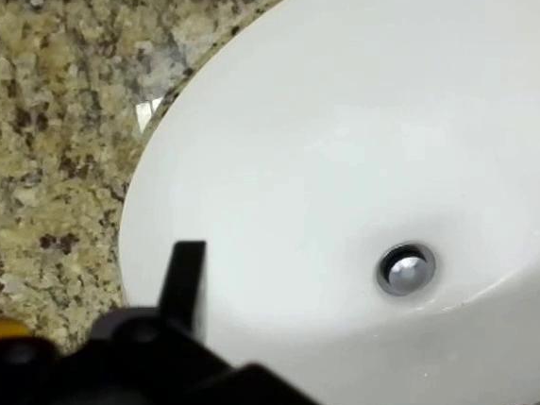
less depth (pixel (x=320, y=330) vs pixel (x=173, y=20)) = Pixel (x=173, y=20).
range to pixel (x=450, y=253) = 45 centimeters.
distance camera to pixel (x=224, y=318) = 44 centimeters.
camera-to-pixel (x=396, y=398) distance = 50 centimeters.
